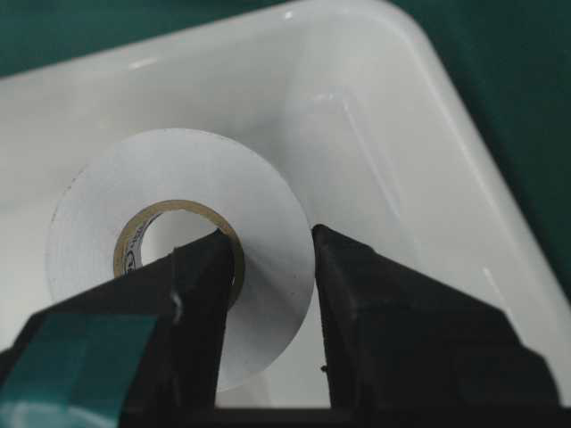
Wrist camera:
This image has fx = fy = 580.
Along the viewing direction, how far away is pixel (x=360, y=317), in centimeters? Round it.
9 centimeters.

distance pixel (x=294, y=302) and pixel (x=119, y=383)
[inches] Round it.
3 inches.

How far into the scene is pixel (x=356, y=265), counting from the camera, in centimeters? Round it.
12 centimeters.

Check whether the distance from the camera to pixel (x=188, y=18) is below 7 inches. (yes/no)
No.

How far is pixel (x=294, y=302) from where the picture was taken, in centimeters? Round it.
14 centimeters.

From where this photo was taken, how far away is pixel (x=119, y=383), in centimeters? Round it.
8 centimeters.

